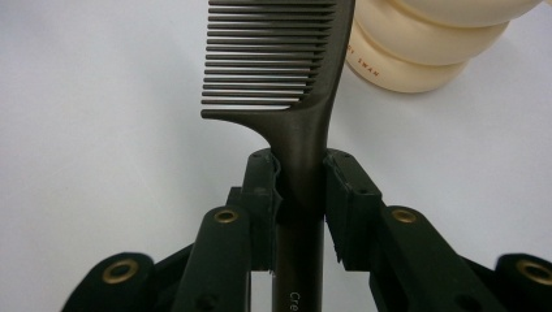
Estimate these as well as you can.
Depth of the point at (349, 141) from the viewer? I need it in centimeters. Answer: 20.1 centimeters.
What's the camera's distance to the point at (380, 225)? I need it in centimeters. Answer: 6.9 centimeters.
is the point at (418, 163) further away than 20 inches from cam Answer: No.
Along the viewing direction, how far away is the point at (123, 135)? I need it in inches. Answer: 7.5 inches.
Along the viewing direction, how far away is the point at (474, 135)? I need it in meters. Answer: 0.209 meters.
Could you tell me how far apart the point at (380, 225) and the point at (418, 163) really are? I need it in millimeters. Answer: 151 millimeters.
